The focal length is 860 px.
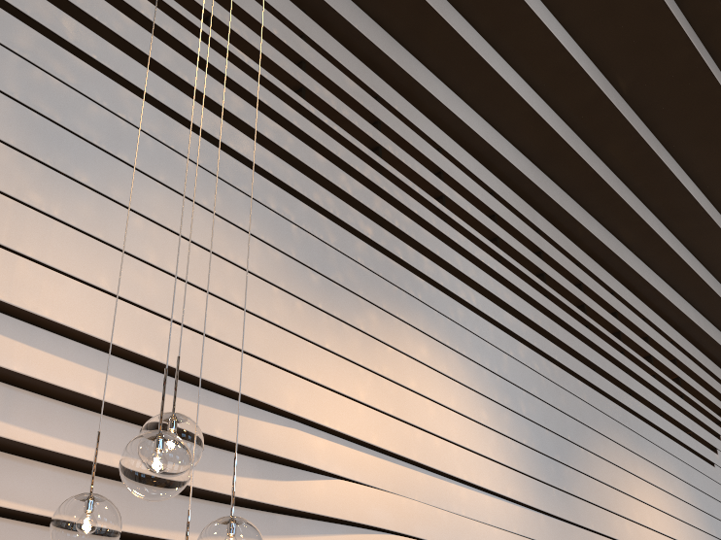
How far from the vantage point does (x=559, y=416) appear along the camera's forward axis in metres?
5.24

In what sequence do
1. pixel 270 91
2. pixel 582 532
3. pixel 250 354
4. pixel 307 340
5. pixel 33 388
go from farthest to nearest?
pixel 582 532 → pixel 270 91 → pixel 307 340 → pixel 250 354 → pixel 33 388

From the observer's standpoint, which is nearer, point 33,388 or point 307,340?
point 33,388

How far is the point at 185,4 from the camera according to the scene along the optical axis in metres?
4.00

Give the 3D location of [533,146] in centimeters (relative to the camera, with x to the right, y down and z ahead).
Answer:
(119, -84, 594)

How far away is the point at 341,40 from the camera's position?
16.1ft

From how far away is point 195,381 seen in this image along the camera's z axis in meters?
3.14

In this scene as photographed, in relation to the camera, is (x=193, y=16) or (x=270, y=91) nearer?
(x=193, y=16)

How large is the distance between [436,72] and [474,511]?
2674mm

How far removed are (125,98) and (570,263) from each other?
12.9ft

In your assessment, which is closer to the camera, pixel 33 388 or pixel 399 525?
pixel 33 388

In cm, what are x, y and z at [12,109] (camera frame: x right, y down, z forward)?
(-113, -51, 291)

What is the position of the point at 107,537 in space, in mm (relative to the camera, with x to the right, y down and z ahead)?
(-618, 652, 2061)

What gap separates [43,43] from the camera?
3.12 meters

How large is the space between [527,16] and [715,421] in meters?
4.66

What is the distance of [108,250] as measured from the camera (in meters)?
2.99

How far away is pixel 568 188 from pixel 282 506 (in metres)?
3.88

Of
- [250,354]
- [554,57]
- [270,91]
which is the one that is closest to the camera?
[250,354]

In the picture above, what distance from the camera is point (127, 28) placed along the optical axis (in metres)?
3.47

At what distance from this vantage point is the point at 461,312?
4.73m

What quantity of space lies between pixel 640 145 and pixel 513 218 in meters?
1.17

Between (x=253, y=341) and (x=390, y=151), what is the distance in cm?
184

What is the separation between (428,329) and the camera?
14.4ft
